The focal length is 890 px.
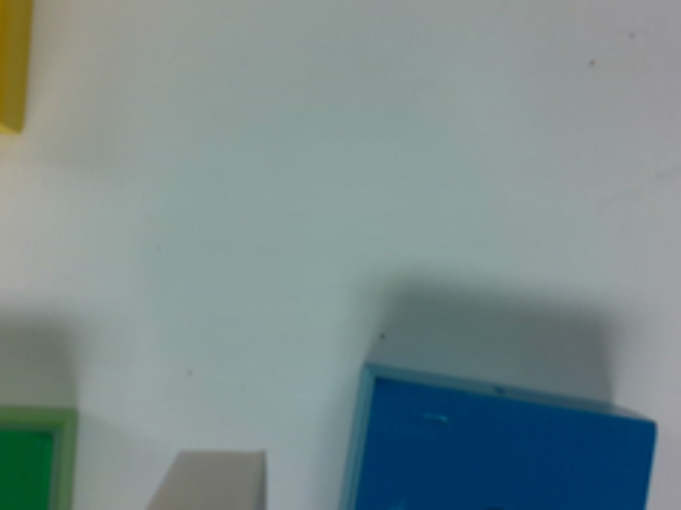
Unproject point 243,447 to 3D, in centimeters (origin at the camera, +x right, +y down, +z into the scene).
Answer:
(-2.7, 5.2, 24.3)

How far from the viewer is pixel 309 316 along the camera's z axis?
244mm

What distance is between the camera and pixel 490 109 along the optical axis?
9.75 inches

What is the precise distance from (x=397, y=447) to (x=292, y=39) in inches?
4.40

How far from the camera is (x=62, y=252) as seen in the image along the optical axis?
0.24 m

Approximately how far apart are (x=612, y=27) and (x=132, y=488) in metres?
0.18

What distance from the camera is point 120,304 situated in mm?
240

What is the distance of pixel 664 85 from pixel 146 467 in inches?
6.94

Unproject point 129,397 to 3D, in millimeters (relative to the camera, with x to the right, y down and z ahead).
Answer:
(-57, 38, 240)

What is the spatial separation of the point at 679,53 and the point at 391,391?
12.6 centimetres

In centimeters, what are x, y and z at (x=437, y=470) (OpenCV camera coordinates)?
(2.3, 5.2, 21.6)

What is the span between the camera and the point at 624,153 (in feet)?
0.82

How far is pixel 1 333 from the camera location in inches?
9.34

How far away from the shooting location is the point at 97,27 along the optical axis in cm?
23.9

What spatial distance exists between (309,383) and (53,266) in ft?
0.25

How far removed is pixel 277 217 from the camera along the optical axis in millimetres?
243

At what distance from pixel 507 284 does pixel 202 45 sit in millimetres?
106

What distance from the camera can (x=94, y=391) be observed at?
0.24 m
